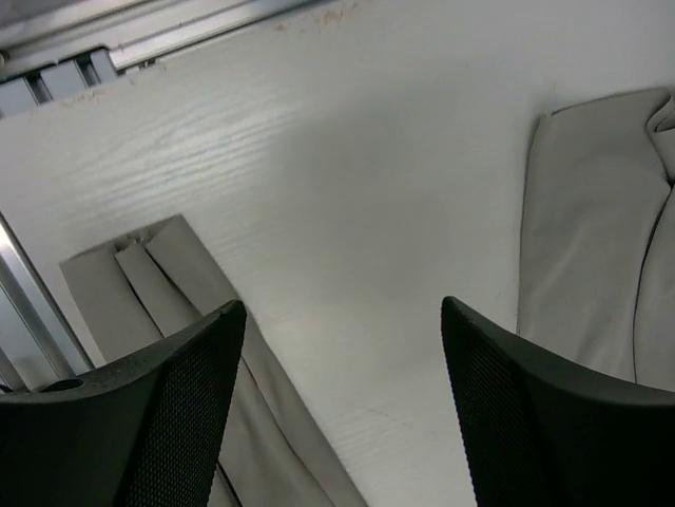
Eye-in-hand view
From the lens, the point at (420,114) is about 251 mm away.
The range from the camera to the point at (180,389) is 92 mm.
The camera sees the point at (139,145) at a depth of 234 mm.
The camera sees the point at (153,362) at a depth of 88 mm.
